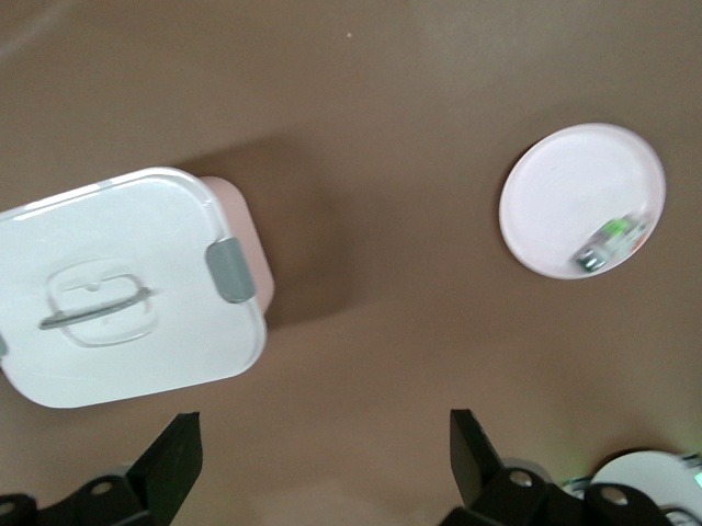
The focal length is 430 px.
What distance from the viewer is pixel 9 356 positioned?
0.498m

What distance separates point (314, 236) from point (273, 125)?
0.150 metres

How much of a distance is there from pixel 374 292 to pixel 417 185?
156 millimetres

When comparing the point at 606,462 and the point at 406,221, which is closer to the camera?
the point at 406,221

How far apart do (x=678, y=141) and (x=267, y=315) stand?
56.1cm

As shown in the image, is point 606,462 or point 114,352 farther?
point 606,462

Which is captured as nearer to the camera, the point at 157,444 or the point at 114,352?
the point at 157,444

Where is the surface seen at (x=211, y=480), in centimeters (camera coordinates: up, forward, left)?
(-37.7, 73.6, 24.9)

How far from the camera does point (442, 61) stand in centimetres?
48.7

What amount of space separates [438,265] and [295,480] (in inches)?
17.56

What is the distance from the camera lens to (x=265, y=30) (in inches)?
19.56

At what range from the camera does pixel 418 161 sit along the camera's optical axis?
0.526 metres

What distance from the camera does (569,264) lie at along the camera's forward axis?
1.764 feet

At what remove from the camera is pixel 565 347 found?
583 mm

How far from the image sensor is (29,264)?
1.489 feet

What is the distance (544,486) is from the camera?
0.333 feet

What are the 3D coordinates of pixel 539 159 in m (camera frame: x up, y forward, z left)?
(0.126, 0.506, -0.222)

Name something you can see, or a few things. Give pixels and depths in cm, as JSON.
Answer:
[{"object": "component", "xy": [606, 247], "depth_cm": 50.2}, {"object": "pink plate", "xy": [559, 186], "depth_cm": 51.4}, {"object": "box", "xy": [122, 330], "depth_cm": 47.0}]
